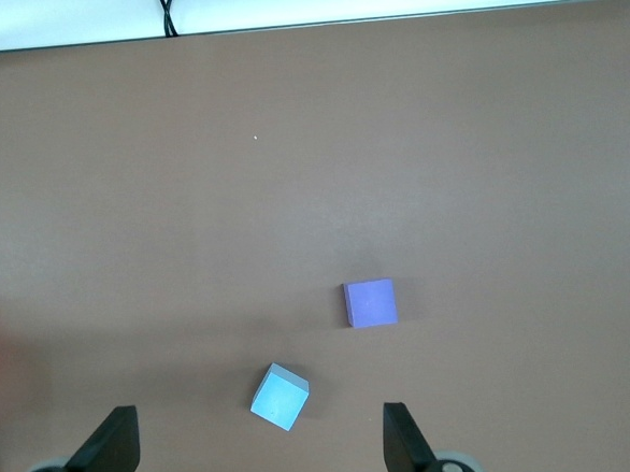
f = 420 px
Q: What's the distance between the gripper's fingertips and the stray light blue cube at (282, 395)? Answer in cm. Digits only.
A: 41.4
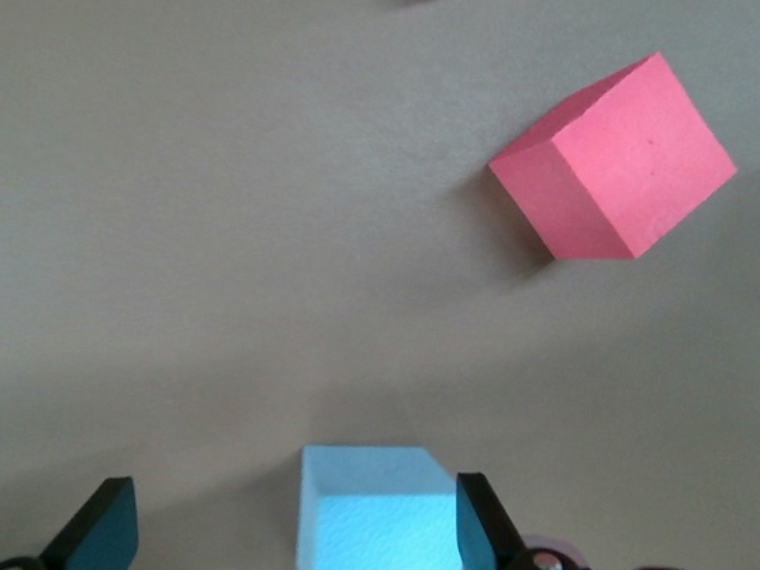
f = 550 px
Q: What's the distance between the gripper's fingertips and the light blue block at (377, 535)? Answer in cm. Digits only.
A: 6.2
